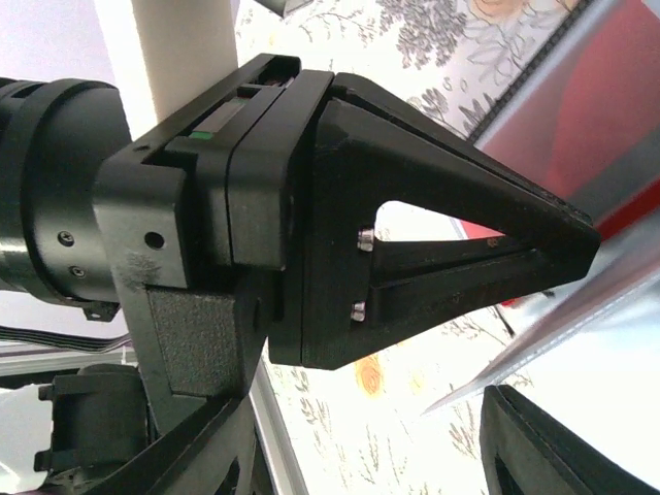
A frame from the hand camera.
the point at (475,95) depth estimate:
18 centimetres
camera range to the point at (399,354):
22 centimetres
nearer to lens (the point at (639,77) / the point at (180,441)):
The point at (180,441)
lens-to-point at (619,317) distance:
12 centimetres
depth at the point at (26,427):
32 centimetres
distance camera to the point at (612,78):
12 centimetres
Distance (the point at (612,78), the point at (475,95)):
6 centimetres
